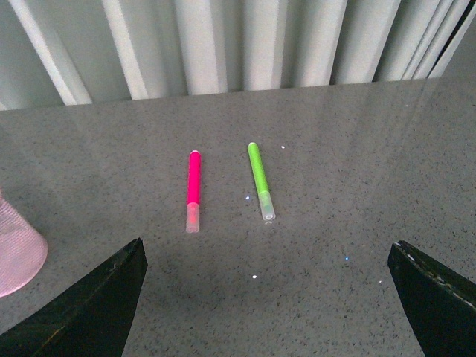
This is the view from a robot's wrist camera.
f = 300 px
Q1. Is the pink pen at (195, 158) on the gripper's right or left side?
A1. left

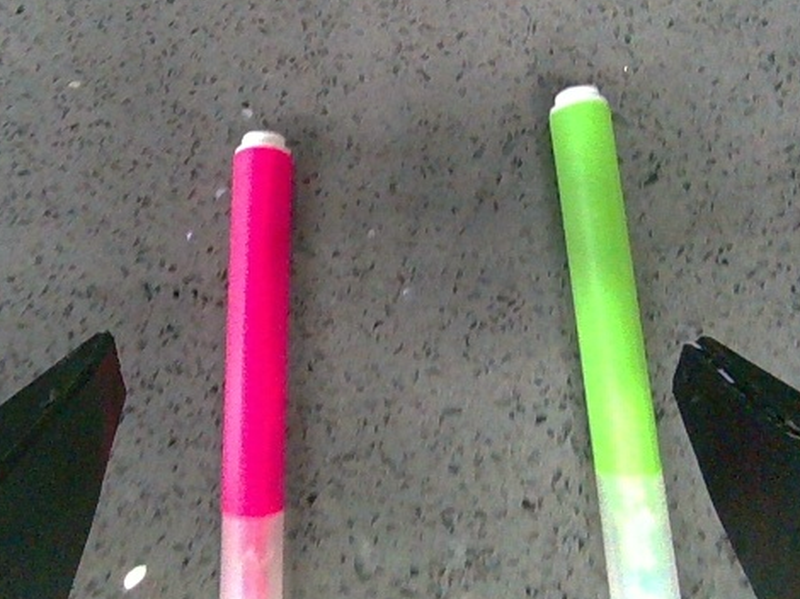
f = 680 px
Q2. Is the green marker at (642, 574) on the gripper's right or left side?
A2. right

